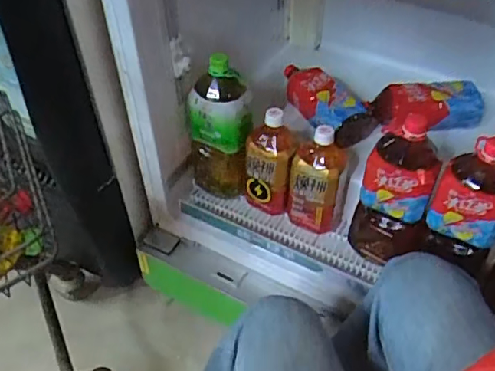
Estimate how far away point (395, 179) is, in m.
0.806
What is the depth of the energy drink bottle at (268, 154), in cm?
97.2
